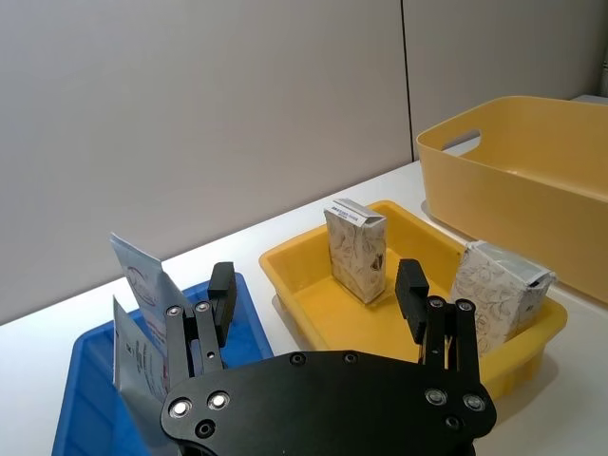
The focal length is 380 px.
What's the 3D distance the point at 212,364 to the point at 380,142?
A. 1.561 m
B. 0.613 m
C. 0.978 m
B.
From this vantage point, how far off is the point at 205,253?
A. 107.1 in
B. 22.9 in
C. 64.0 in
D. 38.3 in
B.
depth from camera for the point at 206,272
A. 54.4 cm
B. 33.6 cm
A.
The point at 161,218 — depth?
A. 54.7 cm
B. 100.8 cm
A.
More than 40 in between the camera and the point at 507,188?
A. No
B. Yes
A.
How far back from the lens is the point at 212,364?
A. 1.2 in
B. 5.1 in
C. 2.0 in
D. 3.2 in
B.
